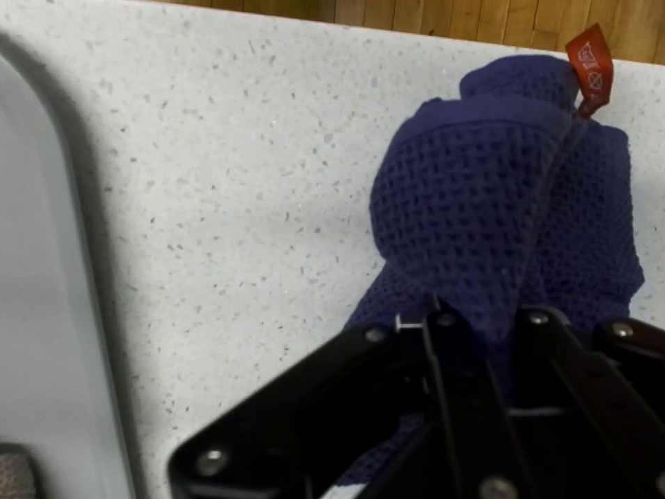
Along the camera's viewing axis, the blue towel at (463, 194) is 14cm out.
The range from the camera to pixel (373, 258) is 23cm.
Comparing pixel (299, 175) and pixel (440, 206), the smaller distance from the camera belongs to pixel (440, 206).
